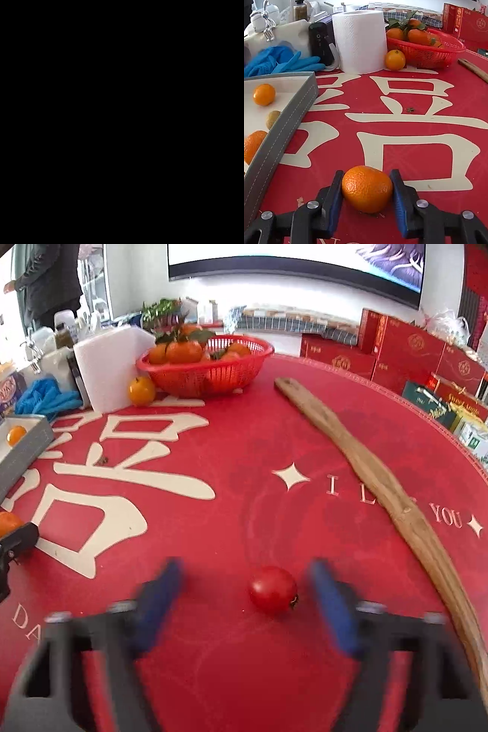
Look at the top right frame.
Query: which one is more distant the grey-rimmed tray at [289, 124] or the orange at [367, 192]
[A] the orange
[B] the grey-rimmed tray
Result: B
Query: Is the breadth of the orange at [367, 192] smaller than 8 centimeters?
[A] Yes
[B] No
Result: A
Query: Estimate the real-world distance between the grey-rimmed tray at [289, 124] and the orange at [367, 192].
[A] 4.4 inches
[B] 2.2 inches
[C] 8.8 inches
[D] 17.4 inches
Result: A
